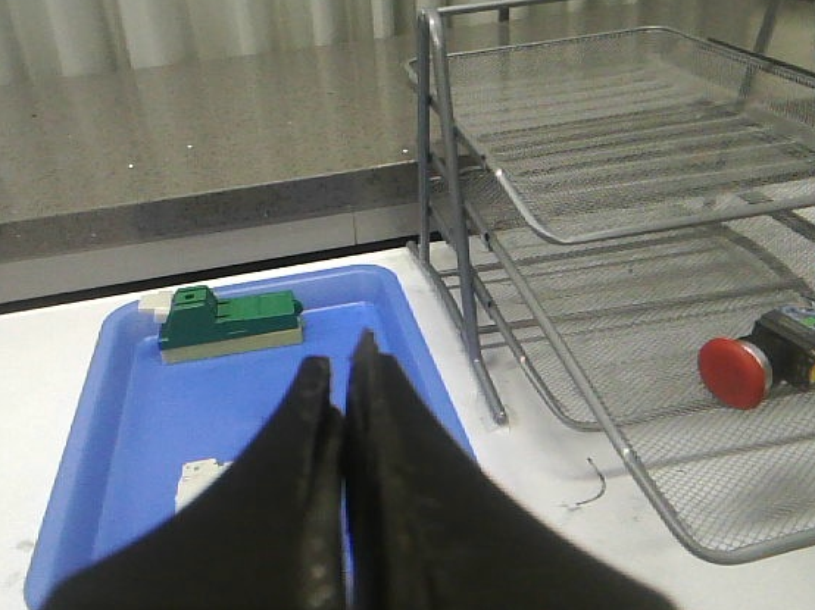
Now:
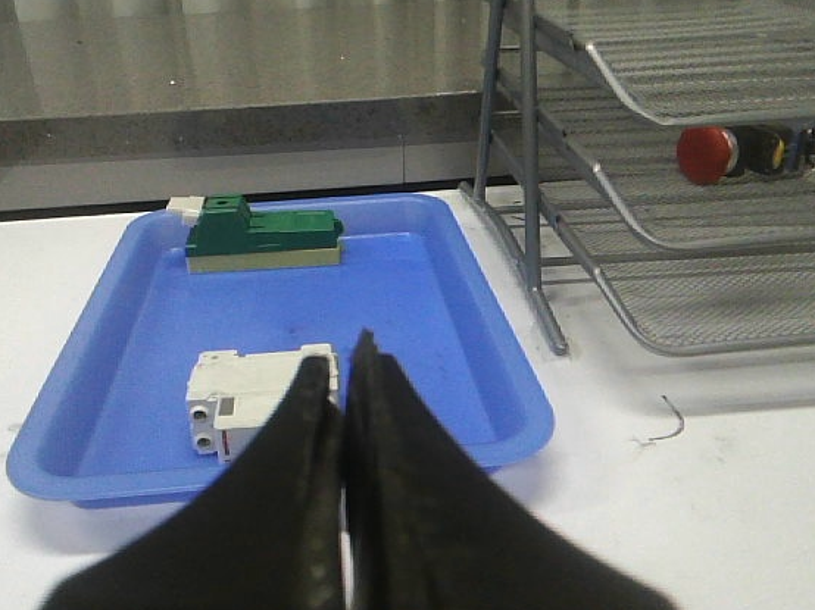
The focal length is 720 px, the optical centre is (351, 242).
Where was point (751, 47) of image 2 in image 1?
[646, 131]
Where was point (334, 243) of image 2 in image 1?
[296, 323]
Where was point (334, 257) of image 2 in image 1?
[297, 336]
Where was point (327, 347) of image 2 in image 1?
hidden
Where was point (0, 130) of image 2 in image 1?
out of view
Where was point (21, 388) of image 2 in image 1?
[23, 503]
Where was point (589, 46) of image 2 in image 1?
[498, 171]
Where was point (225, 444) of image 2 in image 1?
hidden
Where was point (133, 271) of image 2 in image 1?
[112, 371]
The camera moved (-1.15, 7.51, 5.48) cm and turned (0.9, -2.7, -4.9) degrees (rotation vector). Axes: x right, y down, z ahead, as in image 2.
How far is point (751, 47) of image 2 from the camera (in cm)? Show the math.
Match in image 1: (646, 131)
Lens distortion: small
With the camera's turn undone = (646, 131) rotated by (-0.9, 2.7, 4.9) degrees = (694, 168)
Shift in y = 168 - 47 = 121 px
Pixels from centre = 168 - 242 = -74 px
Depth = (focal length * move down - pixels from centre * move ahead) / shift = (720 * 7.51 - (-74) * 5.48) / 121 = (5407.2 - (-405.52)) / 121 = 5812.72 / 121 = 48.0 cm
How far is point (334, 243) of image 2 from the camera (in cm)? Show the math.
Match in image 1: (296, 323)
Lens distortion: small
With the camera's turn undone = (296, 323) rotated by (-0.9, 2.7, 4.9) degrees = (323, 331)
Shift in y = 331 - 243 = 88 px
Pixels from centre = 331 - 242 = 89 px
Depth = (focal length * move down - pixels from centre * move ahead) / shift = (720 * 7.51 - 89 * 5.48) / 88 = (5407.2 - 487.72) / 88 = 4919.48 / 88 = 55.9 cm
